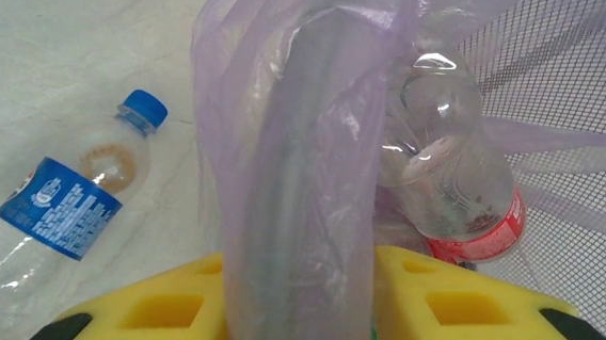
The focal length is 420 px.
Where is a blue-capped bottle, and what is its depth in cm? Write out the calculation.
Pixel: (53, 217)
Endpoints: (26, 179), (101, 230)
Apparent size = sqrt((101 - 26)^2 + (230 - 179)^2) = 91 px
Physical size ≈ 5.3 cm
Depth = focal length * physical size / apparent size = 420 * 5.3 / 91 = 24.5 cm
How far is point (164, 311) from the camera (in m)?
0.071
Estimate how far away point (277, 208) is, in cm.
6.6
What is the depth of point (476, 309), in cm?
6.9
